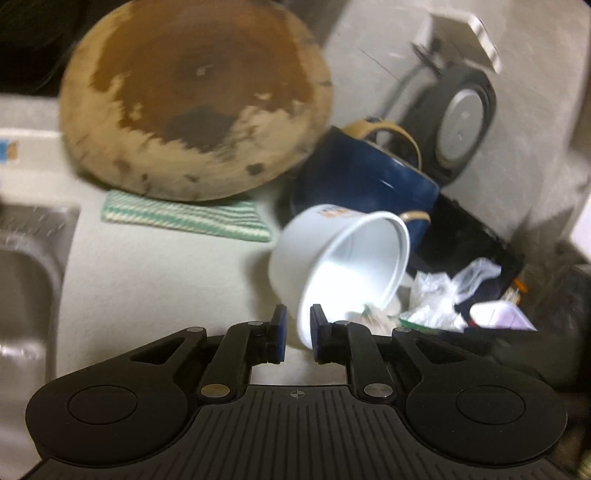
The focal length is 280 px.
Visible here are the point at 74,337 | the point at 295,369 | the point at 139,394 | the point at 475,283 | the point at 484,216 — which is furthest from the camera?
the point at 484,216

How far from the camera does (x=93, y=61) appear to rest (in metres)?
0.221

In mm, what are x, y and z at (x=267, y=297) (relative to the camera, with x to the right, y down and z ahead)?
(-32, 60, 301)

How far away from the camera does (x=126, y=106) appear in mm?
270

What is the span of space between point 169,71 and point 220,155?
5.57 inches

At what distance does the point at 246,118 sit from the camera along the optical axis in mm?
350

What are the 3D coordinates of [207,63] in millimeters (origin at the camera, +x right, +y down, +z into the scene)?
(-118, -240, 296)

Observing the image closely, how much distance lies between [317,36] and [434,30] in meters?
0.304

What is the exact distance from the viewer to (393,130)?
0.364 meters

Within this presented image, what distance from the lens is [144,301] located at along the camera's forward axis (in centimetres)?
21.8

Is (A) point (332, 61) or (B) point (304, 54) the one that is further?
(A) point (332, 61)

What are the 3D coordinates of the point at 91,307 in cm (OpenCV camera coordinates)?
(-17.4, 5.5, 18.1)

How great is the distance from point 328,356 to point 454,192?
818mm

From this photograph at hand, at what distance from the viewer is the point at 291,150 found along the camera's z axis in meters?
0.398

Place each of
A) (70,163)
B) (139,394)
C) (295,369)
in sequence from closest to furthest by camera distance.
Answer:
1. (139,394)
2. (295,369)
3. (70,163)

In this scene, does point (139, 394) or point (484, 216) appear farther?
point (484, 216)

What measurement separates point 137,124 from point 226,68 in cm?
14.1

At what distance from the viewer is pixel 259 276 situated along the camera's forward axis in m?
0.325

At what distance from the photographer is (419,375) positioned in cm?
6.3

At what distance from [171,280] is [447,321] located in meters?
0.371

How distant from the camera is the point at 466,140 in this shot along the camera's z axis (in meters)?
0.576

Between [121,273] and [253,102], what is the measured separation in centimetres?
27.8

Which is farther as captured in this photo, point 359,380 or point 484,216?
point 484,216
